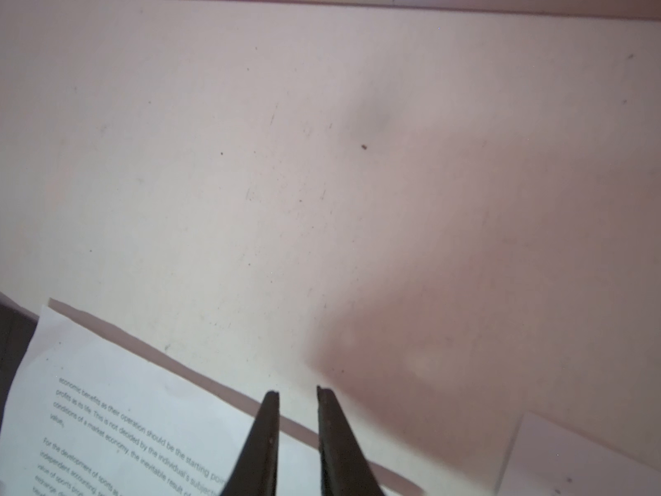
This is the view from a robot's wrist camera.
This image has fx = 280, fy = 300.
I'd like the distance from the camera to the spot at pixel column 49, row 251. [centimetres] Return JSON.
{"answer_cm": 14.9}

The spot at pixel column 175, row 63 — depth, in centimetres? Return JSON.
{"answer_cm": 14.2}

what is distance of the spot at pixel column 6, row 30 to the camera
[centimetres] Return JSON.
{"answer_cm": 18.2}

How far from the camera would you say the spot at pixel column 257, row 267 is, in centimetres? Return JSON.
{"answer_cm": 12.1}

